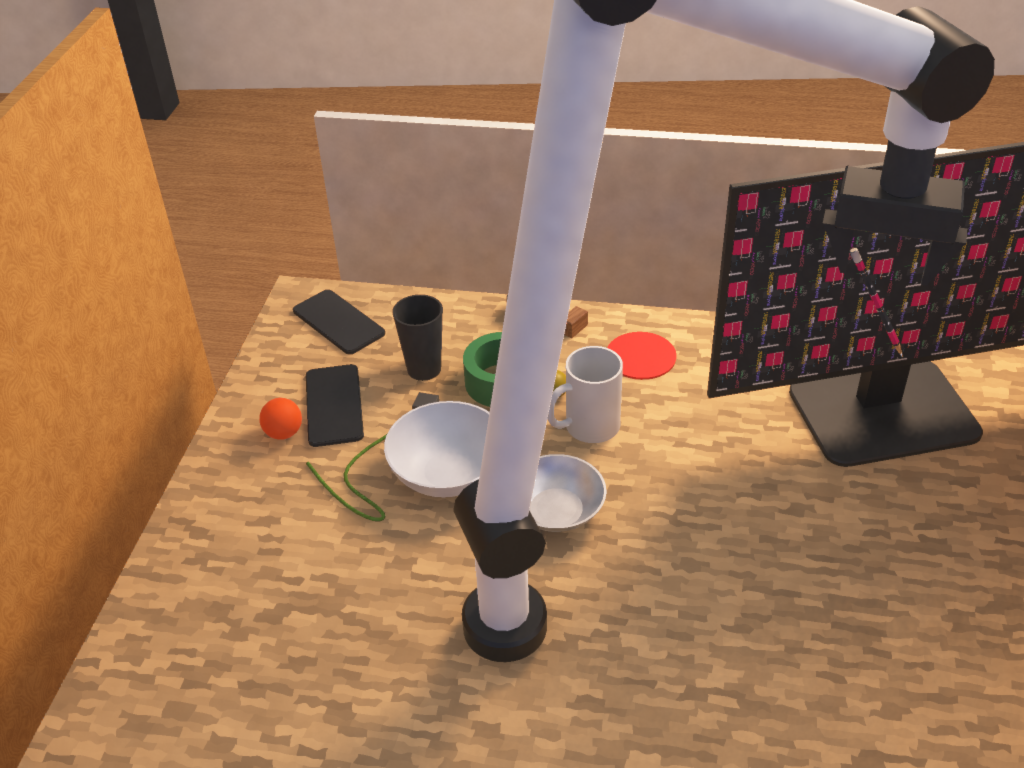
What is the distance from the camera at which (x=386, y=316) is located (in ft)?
5.837

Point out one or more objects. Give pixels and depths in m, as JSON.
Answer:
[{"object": "cup", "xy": [420, 334], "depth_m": 1.598}]

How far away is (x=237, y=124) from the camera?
12.432 feet

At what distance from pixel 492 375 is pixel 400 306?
0.165 metres

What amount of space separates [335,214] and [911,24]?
1.311m

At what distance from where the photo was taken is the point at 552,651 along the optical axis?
4.332ft

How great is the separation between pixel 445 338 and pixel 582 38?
2.969 feet

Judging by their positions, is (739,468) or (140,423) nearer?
(739,468)

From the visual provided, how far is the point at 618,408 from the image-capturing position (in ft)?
5.070

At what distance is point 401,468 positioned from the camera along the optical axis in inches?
59.54

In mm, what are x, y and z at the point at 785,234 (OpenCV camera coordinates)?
(315, -172, 1338)

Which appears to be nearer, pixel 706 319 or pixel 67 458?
pixel 67 458

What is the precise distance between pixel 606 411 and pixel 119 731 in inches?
27.54

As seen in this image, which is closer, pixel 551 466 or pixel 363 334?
pixel 551 466

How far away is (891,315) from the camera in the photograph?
1460 mm

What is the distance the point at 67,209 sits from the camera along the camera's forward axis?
61.06 inches

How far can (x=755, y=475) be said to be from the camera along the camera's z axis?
1510 mm

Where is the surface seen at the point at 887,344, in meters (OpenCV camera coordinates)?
(0.482, -0.051, 1.493)
